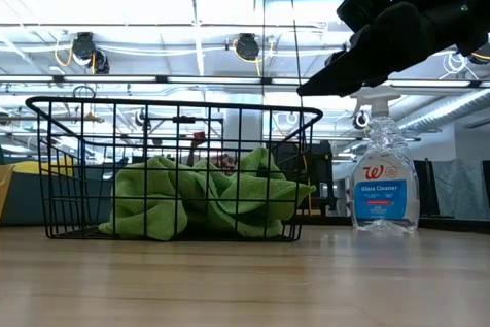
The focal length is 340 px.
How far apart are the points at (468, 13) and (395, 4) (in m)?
0.133
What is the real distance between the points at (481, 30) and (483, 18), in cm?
2.9
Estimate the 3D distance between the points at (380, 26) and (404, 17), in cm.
6.7
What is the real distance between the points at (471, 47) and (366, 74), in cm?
15.5
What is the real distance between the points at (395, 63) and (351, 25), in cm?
10.0
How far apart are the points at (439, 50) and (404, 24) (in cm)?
12.2
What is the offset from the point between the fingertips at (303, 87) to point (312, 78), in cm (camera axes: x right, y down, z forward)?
0.1, -0.1, -3.3
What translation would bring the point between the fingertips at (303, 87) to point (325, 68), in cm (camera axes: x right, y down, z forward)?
1.4, -1.2, -3.8
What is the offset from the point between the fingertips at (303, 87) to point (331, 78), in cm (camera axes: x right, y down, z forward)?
2.1, 0.0, -3.8
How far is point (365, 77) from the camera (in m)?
0.367
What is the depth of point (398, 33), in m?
0.321
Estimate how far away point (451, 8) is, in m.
0.386
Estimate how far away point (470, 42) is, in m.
0.402
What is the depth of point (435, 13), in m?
0.386
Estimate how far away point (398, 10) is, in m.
0.321
